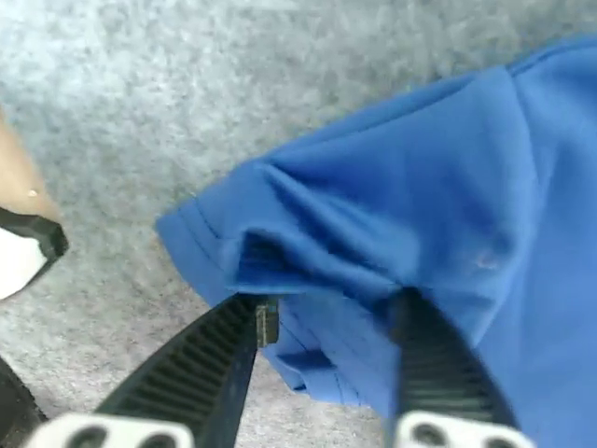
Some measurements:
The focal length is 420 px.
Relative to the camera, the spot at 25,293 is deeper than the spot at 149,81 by 48mm.
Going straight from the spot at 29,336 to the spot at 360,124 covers 157mm.
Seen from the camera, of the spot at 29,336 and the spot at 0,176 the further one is the spot at 29,336.
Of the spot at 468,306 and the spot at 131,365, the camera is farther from the spot at 131,365.
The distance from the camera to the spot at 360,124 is 105mm.
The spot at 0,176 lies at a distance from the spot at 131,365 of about 91mm.
